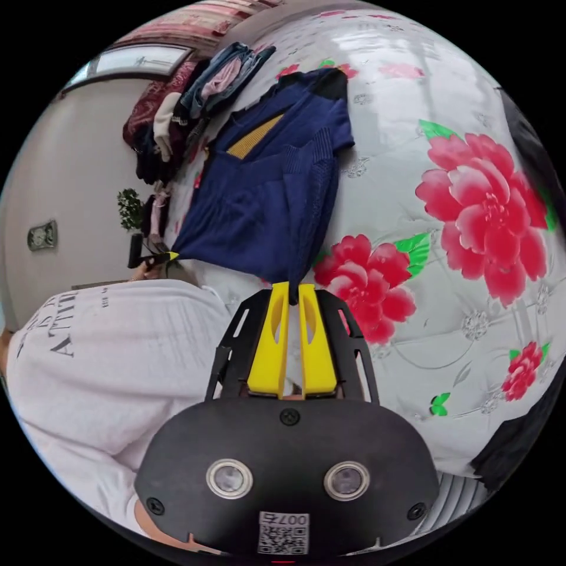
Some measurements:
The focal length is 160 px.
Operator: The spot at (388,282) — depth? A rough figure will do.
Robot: Approx. 16 cm.
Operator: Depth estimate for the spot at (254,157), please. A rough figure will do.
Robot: Approx. 28 cm.
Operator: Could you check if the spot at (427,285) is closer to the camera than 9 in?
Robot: Yes.
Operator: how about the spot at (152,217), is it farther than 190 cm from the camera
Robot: No.
